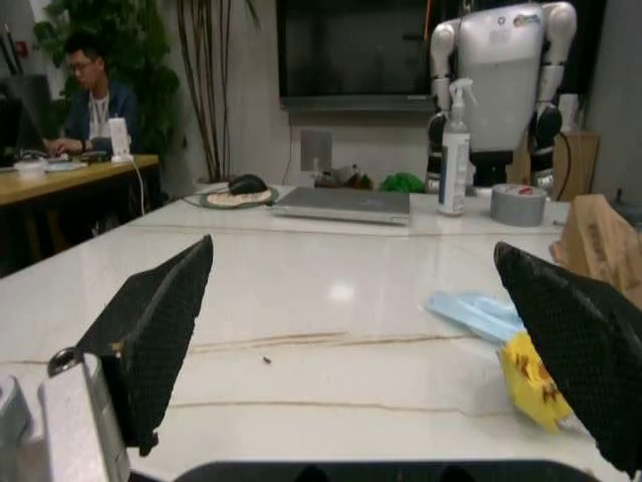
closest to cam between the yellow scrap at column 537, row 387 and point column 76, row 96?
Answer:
The yellow scrap at column 537, row 387.
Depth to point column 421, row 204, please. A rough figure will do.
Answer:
Approximately 80cm.
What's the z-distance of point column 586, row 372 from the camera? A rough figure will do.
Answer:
Approximately 8cm.
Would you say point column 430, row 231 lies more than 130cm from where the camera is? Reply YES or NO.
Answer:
NO.
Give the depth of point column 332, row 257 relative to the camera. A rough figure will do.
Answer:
Approximately 55cm.
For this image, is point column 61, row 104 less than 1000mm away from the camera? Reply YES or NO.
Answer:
NO.
